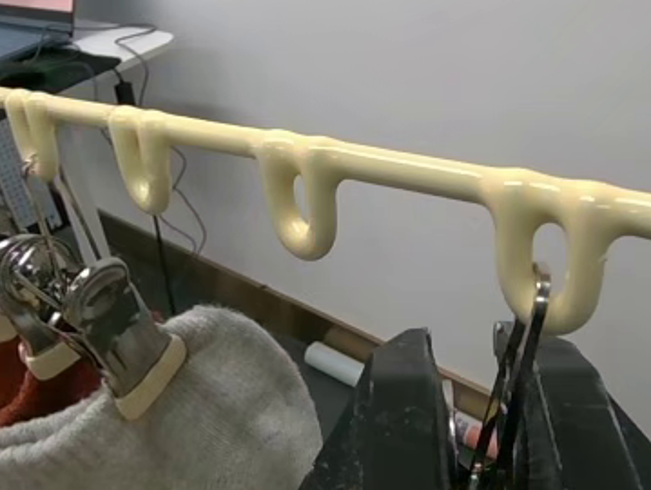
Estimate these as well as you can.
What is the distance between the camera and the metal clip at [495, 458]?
3.0 in
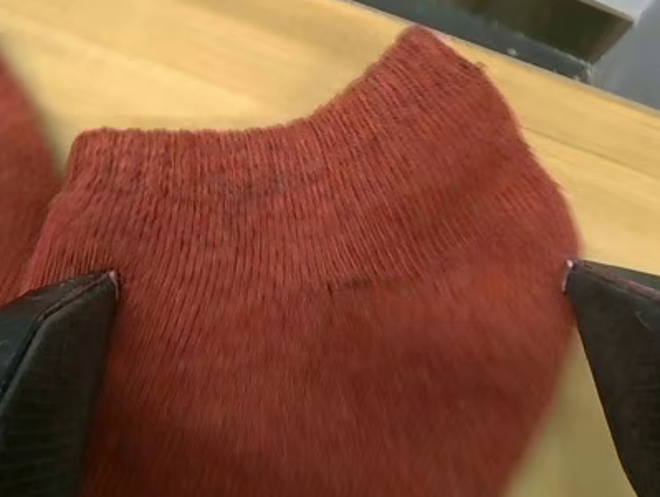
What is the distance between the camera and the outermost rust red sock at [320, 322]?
4.1 in
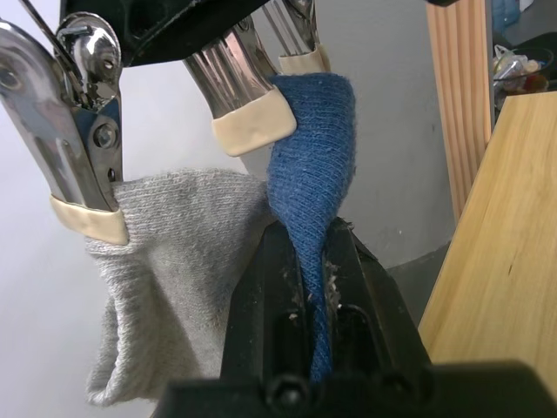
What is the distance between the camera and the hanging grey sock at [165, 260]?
3.2 in
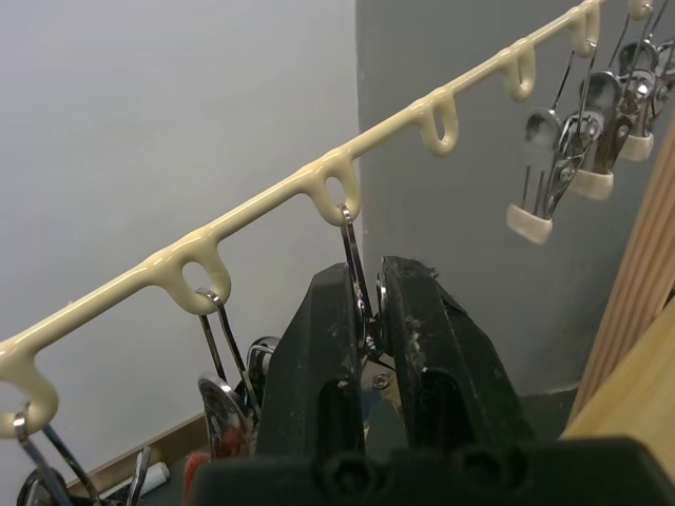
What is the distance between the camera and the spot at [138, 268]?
3.6 in
